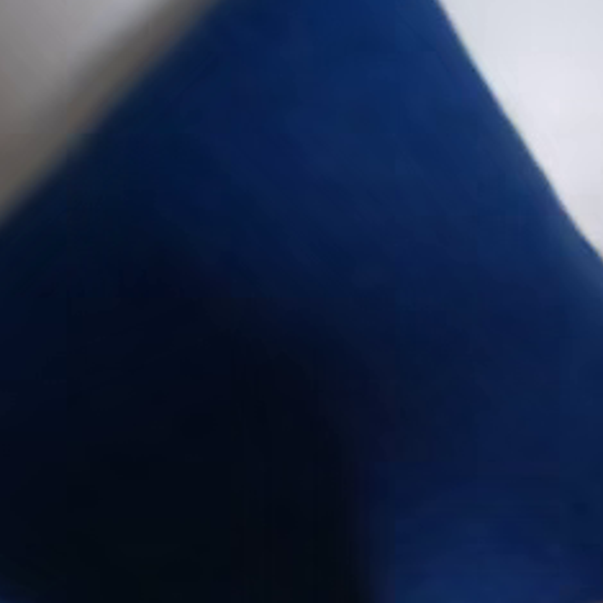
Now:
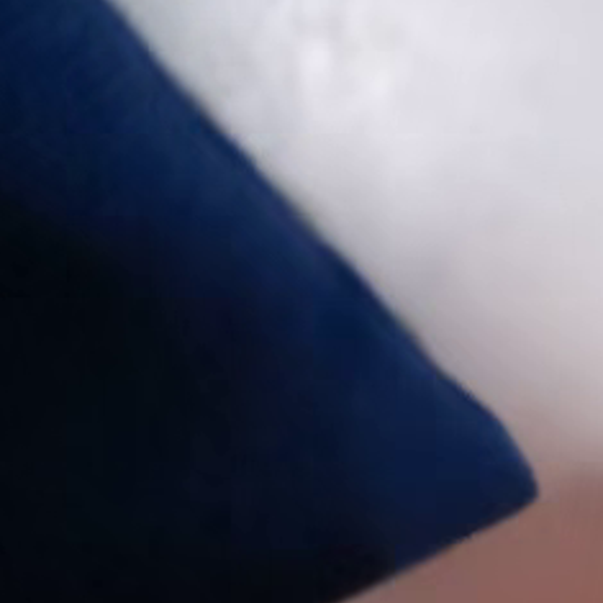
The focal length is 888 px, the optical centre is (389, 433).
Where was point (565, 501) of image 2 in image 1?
out of view
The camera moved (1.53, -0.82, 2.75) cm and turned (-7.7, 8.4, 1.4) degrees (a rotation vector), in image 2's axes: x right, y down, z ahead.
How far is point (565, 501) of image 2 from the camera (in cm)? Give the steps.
Same point in image 1: out of view, so can't triangulate
Depth by eye ≈ 11.2 cm
